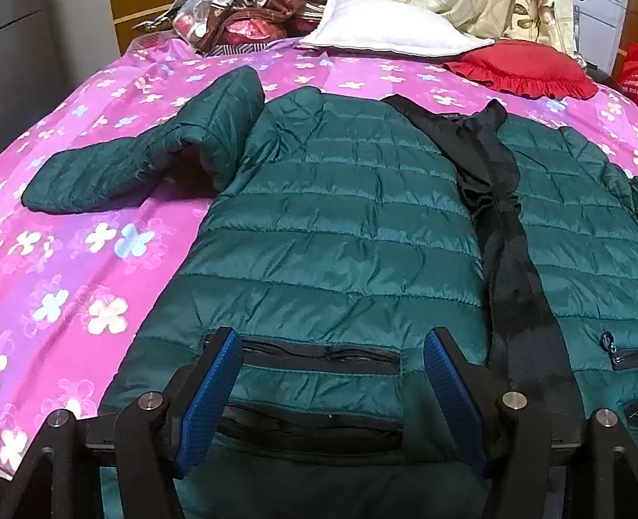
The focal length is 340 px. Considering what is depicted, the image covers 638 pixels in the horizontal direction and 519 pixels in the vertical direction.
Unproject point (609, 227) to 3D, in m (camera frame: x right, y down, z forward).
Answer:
(0.284, -0.027, 0.244)

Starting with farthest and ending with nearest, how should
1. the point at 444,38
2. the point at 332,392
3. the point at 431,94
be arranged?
the point at 444,38
the point at 431,94
the point at 332,392

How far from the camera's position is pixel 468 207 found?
26.7cm

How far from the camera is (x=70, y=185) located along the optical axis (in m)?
0.323

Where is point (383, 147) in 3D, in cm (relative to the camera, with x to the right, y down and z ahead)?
(6.5, -11.4, 32.9)

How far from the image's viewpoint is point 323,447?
0.142 meters

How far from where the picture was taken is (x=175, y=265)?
264 millimetres

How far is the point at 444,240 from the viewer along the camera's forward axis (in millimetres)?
237

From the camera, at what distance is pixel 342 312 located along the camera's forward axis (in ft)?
0.649

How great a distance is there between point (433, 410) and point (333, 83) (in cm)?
53.1

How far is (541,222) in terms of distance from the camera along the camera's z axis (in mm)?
251

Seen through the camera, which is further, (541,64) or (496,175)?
(541,64)

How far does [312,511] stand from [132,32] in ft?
5.227

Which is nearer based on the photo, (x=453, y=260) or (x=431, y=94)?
(x=453, y=260)

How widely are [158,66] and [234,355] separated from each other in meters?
0.788

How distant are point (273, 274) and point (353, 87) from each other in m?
0.426

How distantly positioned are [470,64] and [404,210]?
0.540 m

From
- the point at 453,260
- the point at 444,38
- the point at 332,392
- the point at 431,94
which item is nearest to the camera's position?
the point at 332,392

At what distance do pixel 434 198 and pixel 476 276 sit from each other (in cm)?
8.5

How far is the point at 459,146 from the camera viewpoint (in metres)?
0.325

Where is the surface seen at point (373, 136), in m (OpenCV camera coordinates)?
(0.058, -0.130, 0.345)

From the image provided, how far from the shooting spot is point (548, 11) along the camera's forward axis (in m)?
0.600
